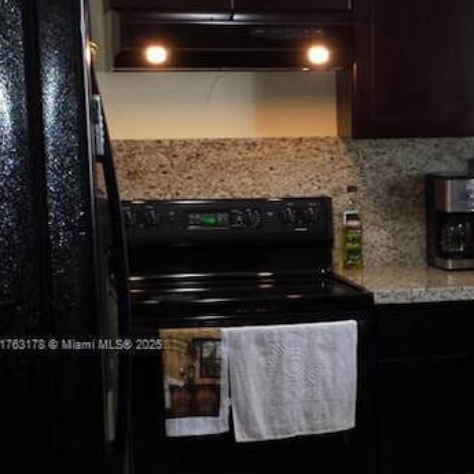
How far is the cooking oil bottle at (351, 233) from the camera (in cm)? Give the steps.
Edges: (352, 184), (351, 271)
True size ≈ 30.6 cm
Apparent size = √((352 - 351)² + (271 - 184)²) = 87 px
Focal length ≈ 1340 px
Distance from the camera = focal length × true size / apparent size = 1340 × 30.6 / 87 = 471.3 cm
